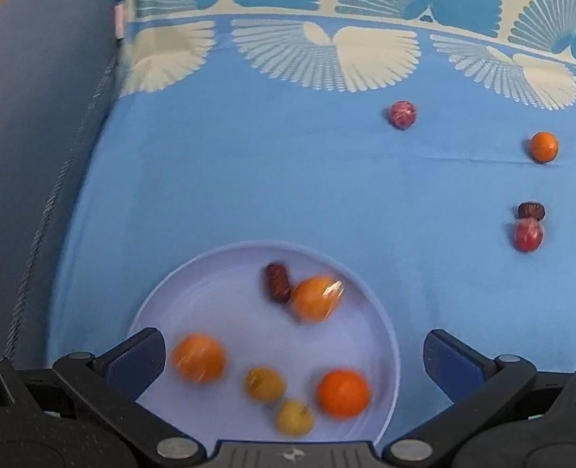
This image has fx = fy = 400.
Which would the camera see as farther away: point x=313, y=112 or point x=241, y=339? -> Point x=313, y=112
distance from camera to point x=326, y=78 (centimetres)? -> 47.5 cm
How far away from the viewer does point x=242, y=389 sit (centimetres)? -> 26.9 cm
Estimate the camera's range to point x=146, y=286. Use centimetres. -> 31.6 cm
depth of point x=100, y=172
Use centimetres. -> 37.5 cm
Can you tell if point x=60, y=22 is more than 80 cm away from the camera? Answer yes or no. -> No
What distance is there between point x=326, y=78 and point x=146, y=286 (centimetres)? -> 33.2 cm
